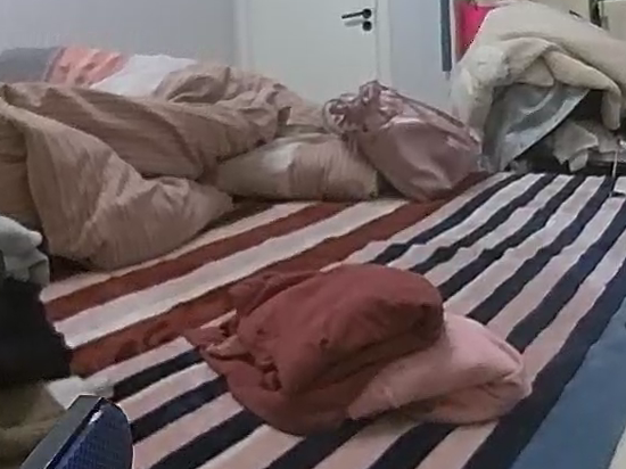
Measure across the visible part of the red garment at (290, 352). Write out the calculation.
True size ≈ 17.6 cm
Edge pixels: (236, 398), (390, 268)
Size in the image = √((390 − 236)² + (398 − 268)²) = 202 px
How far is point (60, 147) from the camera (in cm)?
85.7
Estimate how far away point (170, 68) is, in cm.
141.6
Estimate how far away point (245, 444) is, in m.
0.506
